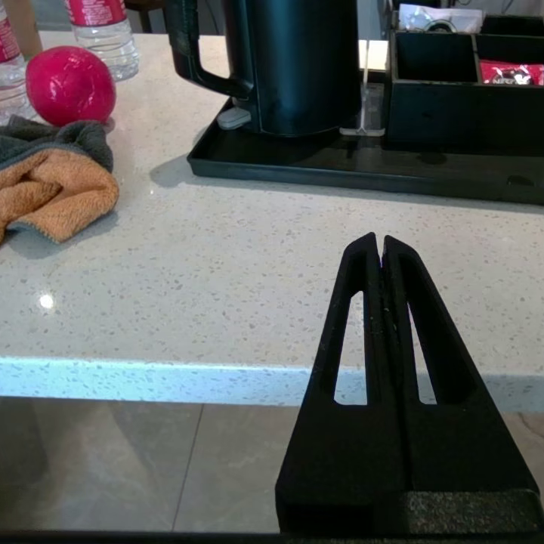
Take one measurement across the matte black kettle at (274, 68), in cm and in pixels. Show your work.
Actual size ≈ 16.8 cm
Opposite edges: (175, 68), (359, 68)
Apparent size = 359 - 175 = 184 px
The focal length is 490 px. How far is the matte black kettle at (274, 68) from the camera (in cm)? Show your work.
Distance from the camera = focal length · actual size / apparent size = 490 · 16.8 / 184 = 44.7 cm
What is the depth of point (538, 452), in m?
1.168
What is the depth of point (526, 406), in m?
0.306
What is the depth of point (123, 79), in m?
0.599
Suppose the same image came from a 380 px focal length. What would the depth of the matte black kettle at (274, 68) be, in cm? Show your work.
Distance from the camera = focal length · actual size / apparent size = 380 · 16.8 / 184 = 34.7 cm
